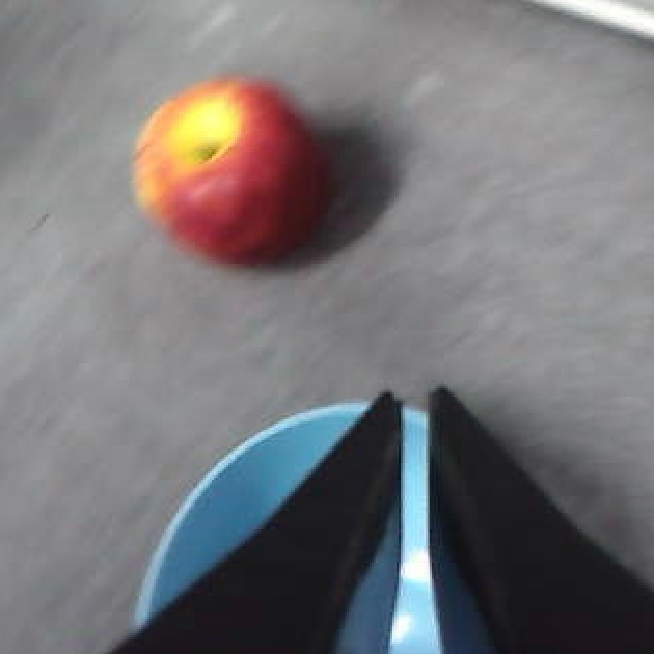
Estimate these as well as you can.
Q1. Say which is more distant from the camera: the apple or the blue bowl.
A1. apple

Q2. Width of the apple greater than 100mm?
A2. Nope.

